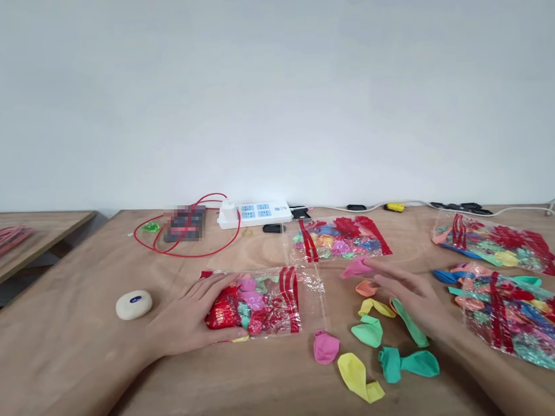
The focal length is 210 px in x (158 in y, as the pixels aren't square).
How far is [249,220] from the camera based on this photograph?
565 millimetres

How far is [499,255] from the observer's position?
413 mm

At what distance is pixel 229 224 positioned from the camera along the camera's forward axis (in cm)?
55.2

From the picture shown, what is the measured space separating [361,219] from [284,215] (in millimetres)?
202

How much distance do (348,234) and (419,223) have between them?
25.1cm

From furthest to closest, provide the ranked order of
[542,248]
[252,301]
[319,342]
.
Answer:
[542,248] → [252,301] → [319,342]

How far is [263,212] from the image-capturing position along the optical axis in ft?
1.916

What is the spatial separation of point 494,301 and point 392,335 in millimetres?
200

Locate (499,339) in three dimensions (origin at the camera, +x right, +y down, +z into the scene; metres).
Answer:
(0.340, 0.268, 0.271)

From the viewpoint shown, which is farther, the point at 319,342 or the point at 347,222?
the point at 347,222

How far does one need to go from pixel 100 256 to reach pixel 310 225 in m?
0.488

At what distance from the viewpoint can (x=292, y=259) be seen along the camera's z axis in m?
0.450

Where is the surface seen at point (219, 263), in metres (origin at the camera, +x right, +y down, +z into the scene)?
(-0.121, 0.161, 0.467)

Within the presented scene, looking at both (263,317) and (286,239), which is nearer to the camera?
(263,317)

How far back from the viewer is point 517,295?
320mm

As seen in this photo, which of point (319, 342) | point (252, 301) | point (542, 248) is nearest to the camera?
point (319, 342)

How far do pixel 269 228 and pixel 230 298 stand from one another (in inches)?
9.85

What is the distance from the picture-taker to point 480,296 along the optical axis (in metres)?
0.316

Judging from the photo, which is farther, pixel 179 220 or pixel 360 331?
pixel 179 220

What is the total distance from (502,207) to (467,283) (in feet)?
1.559

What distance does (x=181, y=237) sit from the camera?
0.542 metres

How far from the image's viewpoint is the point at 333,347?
0.295 m

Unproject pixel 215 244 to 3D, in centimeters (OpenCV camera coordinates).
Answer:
(-14.5, 11.8, 52.2)
